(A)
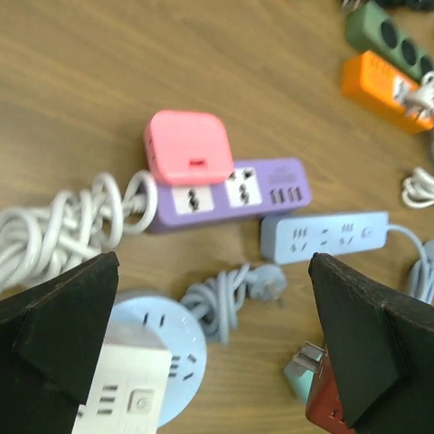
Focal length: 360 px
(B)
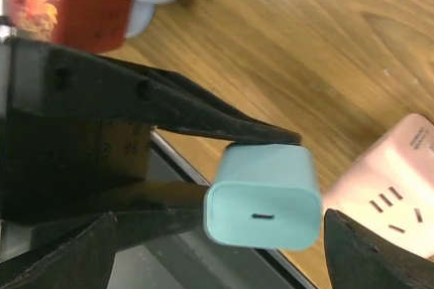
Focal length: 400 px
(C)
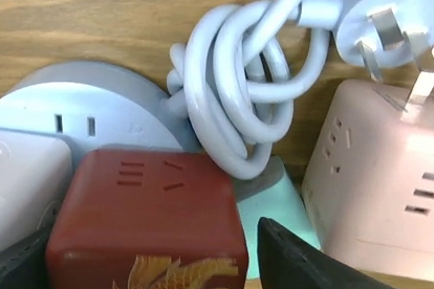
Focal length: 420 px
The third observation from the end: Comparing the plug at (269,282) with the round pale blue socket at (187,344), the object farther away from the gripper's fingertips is the plug.
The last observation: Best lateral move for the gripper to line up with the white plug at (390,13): right.
